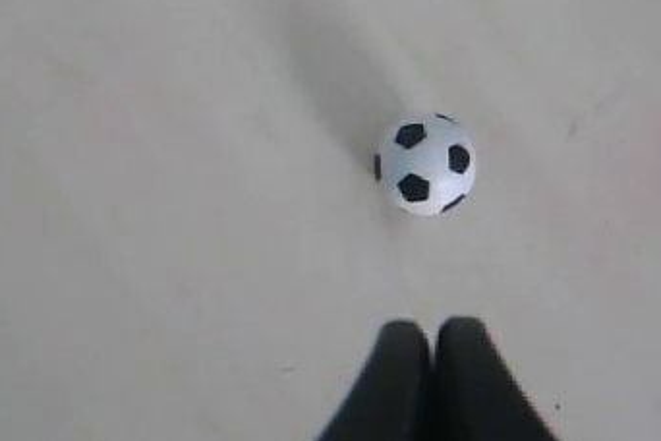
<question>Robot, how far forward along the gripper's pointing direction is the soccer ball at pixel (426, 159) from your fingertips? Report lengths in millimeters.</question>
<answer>189</answer>
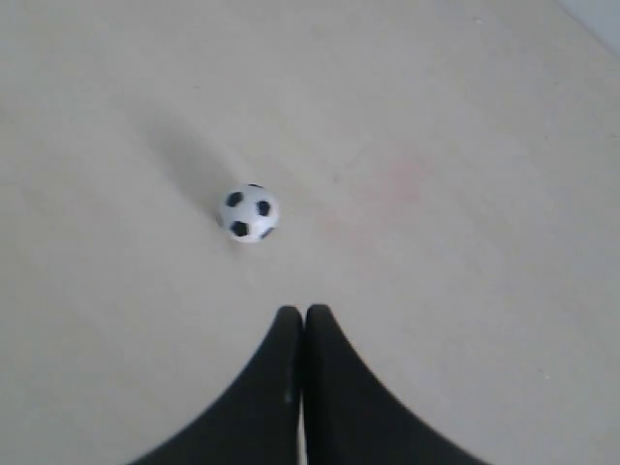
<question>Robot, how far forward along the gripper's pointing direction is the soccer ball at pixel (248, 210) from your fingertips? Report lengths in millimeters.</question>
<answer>152</answer>
